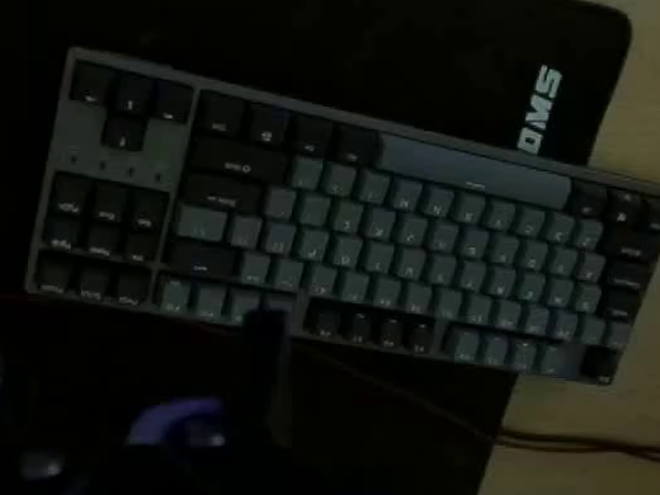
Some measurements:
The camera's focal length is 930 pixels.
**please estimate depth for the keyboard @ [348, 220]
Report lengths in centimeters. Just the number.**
51.6

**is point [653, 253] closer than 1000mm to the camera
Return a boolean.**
True

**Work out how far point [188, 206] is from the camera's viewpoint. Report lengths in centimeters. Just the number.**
49.8

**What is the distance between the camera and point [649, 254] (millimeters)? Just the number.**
559

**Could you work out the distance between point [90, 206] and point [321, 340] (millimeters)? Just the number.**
152

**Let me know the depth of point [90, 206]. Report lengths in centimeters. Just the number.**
49.1

